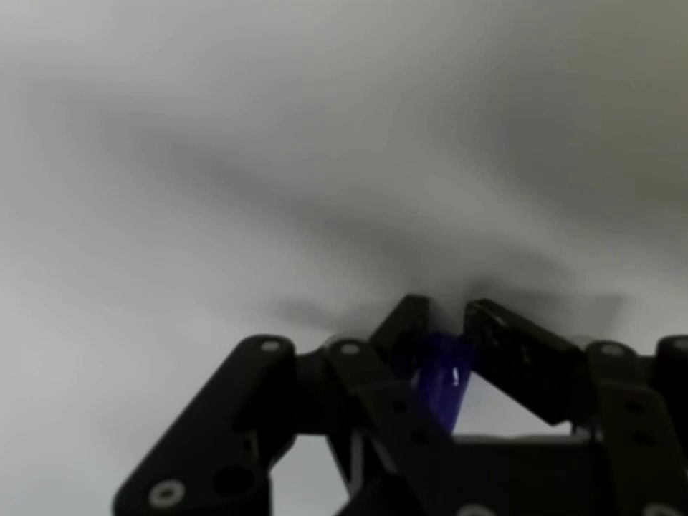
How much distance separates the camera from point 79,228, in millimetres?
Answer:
Measured from the camera, point 79,228 is 163 millimetres away.
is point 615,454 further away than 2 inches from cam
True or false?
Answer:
true
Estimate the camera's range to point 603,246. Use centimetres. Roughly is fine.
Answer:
Point 603,246 is at a depth of 15 centimetres.
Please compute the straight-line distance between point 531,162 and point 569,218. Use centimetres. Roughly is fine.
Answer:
distance from point 531,162 to point 569,218 is roughly 2 centimetres
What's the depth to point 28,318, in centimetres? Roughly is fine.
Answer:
Looking through the camera, point 28,318 is about 18 centimetres away.
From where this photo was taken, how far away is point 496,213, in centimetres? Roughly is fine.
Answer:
The range from the camera to point 496,213 is 15 centimetres.
